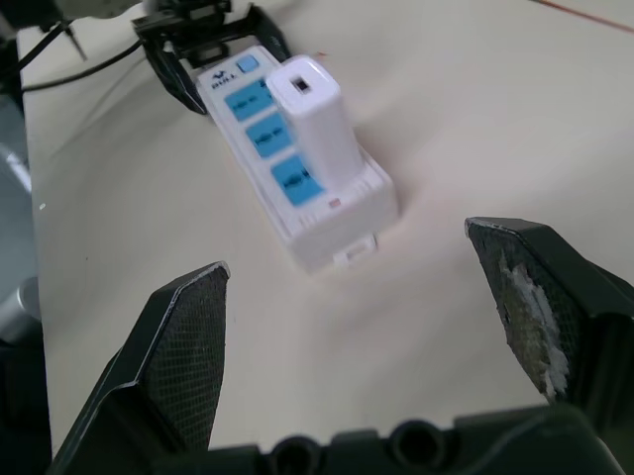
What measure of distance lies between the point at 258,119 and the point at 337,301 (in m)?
0.109

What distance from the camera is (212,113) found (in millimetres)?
234

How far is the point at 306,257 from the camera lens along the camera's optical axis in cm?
18.0

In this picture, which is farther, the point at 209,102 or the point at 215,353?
the point at 209,102

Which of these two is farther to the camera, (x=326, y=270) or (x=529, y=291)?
(x=326, y=270)

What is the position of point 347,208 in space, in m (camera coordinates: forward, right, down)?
(0.170, 0.015, -0.013)

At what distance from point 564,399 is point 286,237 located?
0.392 feet

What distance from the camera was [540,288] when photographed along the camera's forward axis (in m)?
0.069

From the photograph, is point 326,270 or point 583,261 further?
point 326,270

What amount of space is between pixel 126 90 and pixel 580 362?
0.378 m

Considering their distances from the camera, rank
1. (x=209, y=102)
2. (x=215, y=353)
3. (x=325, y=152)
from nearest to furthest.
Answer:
(x=215, y=353) < (x=325, y=152) < (x=209, y=102)

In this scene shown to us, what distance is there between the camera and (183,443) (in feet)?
0.222

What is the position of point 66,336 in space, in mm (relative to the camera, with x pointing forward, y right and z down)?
(225, -143, 58)

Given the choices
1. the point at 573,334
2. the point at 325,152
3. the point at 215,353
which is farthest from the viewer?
the point at 325,152

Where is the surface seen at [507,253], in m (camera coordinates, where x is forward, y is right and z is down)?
(0.081, 0.041, 0.003)

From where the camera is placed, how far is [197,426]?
0.241 ft

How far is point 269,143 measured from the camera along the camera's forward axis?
201mm

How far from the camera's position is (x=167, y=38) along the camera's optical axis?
0.272 m

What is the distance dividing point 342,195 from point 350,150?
20 millimetres

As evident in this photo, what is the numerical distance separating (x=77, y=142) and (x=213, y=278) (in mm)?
299

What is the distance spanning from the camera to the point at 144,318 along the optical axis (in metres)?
0.071

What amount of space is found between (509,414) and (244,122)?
0.197 meters

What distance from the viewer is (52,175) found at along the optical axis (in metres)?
0.312
